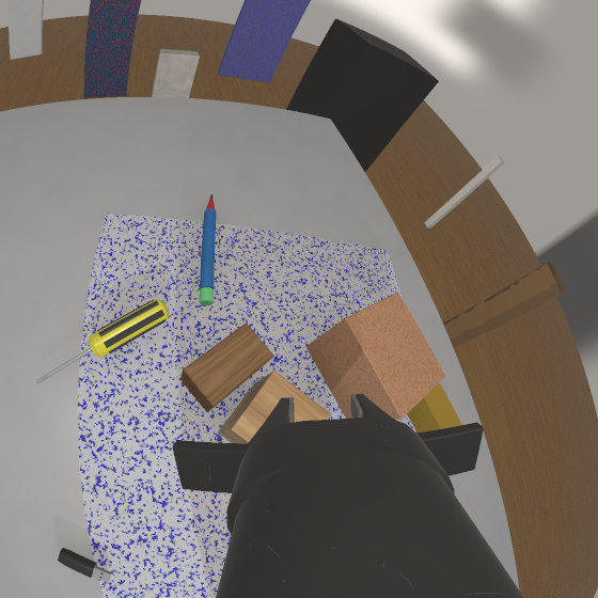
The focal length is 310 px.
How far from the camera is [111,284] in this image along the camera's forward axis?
0.721 feet

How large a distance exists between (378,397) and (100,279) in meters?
0.237

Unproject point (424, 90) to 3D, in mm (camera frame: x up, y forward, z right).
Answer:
(1259, 1463, 757)

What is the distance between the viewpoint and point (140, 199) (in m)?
0.265

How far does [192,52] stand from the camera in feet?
3.635

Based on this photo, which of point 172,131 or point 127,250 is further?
point 172,131

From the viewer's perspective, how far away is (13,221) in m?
0.195

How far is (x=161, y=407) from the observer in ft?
0.652

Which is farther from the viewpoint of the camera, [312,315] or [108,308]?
[312,315]

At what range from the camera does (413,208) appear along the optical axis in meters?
2.220

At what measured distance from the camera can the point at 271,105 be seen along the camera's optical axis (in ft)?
6.915

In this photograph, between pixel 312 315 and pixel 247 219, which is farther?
pixel 247 219

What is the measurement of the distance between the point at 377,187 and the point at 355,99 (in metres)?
0.780

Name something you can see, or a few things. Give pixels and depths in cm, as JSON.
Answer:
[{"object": "plug", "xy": [82, 565], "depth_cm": 11.1}, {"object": "marker", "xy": [207, 255], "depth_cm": 25.6}, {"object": "box", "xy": [377, 359], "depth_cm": 21.2}, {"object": "block", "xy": [225, 366], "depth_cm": 19.6}, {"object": "screwdriver", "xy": [121, 331], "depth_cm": 19.3}, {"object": "cube", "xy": [265, 407], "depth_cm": 18.3}]

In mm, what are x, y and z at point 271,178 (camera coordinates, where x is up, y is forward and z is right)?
(144, 352, -33)

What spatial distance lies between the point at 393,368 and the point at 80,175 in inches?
13.61

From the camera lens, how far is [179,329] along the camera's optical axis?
0.755 feet

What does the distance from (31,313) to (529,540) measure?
2802mm
